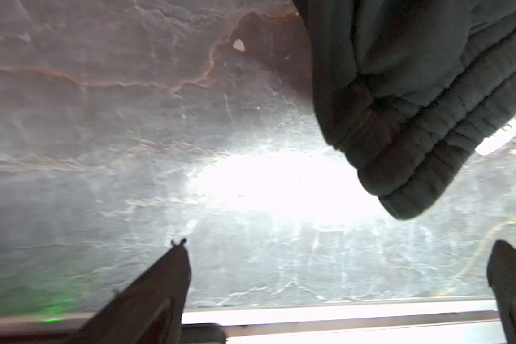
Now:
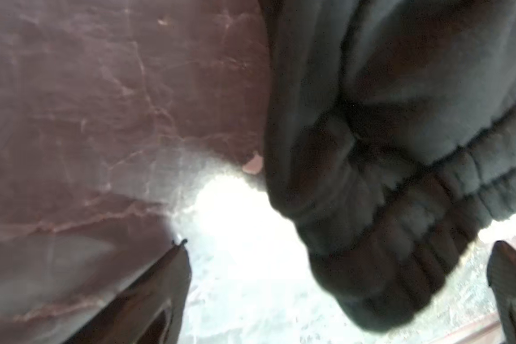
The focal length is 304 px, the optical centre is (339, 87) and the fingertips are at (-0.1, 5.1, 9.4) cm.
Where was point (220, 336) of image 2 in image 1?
[331, 233]
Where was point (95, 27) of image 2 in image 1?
[260, 65]
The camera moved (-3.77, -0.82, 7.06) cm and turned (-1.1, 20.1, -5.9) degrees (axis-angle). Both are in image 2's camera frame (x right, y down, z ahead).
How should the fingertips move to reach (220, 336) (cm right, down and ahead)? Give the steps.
Match in image 1: (331, 233)
Lens distortion: small
With the camera's turn undone = (331, 233) rotated by (1.1, -20.1, 5.9) degrees = (203, 230)
Parallax in y = 230 - 336 = -106 px
Pixels from centre = 230 - 87 = 143 px
Depth = (focal length × move down - pixels from centre × move ahead) / parallax = (304 × (-0.82) - 143 × 7.06) / (-106) = (-249.28 - 1009.58) / (-106) = -1258.86 / (-106) = 11.9 cm
Right of the camera ≈ -4.7 cm
Down from the camera ≈ 9.1 cm
From the fingertips = (right, down, depth) - fingertips = (-4.7, 9.1, 11.9) - (-0.1, 5.1, 9.4) = (-4.6, 4.0, 2.5) cm
Between the fingers? no
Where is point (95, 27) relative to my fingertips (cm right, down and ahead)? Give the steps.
Match in image 1: (260, 65)
Lens distortion: small
With the camera's turn undone = (260, 65) rotated by (1.1, -20.1, 5.9) degrees = (132, 39)
Parallax in x = 132 - 95 = 37 px
Pixels from centre = 132 - 339 = -207 px
Depth = (focal length × move right - pixels from centre × move ahead) / parallax = (304 × (-3.77) - (-207) × 7.06) / 37 = (-1146.08 - (-1461.42)) / 37 = 315.34 / 37 = 8.5 cm
Right of the camera ≈ -6.9 cm
Down from the camera ≈ -1.5 cm
From the fingertips = (right, down, depth) - fingertips = (-6.9, -1.5, 8.5) - (-0.1, 5.1, 9.4) = (-6.8, -6.6, -0.9) cm
Between the fingers? no
